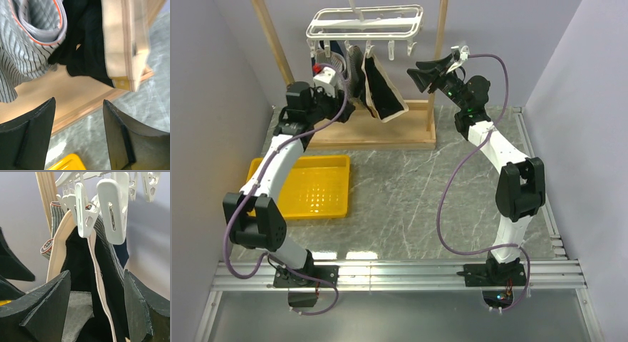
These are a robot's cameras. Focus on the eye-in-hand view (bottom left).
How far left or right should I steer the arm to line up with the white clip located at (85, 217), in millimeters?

13 to the left

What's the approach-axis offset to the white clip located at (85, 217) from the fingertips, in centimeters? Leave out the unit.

7.1

